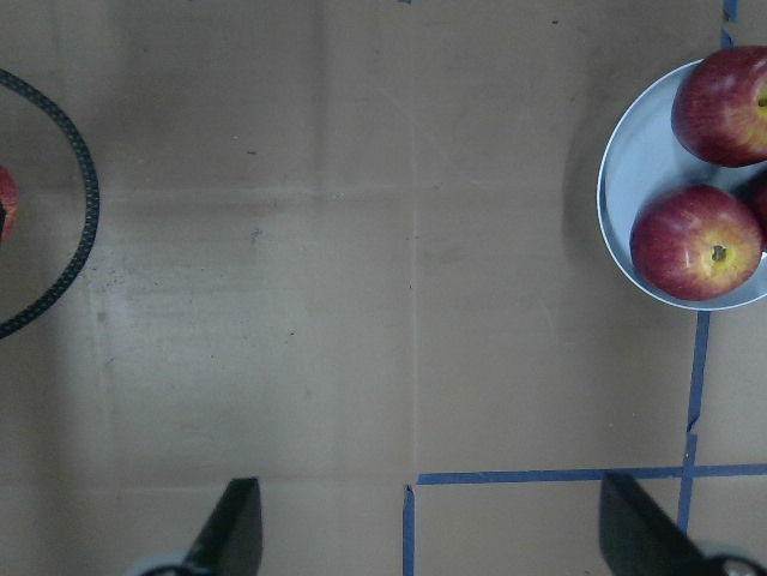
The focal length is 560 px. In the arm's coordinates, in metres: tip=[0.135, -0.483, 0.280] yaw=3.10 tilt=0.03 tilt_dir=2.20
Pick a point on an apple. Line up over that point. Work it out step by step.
Apple: pixel (720, 101)
Spot straight below the gripper: (397, 316)
Gap right in the image ~ 0.205 m
Gap up in the image ~ 0.147 m
Image right, in the arm's axes = (cos(yaw), sin(yaw)) = (cos(3.10), sin(3.10)) = (-0.999, 0.042)
Image up, in the arm's axes = (-sin(yaw), cos(yaw)) = (-0.042, -0.999)
Move = gap right * image right + gap up * image up = 0.205 * (-0.999, 0.042) + 0.147 * (-0.042, -0.999) = (-0.211, -0.138) m
Target = tip + move = (0.135, -0.483) + (-0.211, -0.138) = (-0.076, -0.621) m
Distance to move = sqrt((-0.211)**2 + (-0.138)**2) = 0.252 m
Lined up to begin with (within 0.02 m)? 0.252 >= 0.02, so no
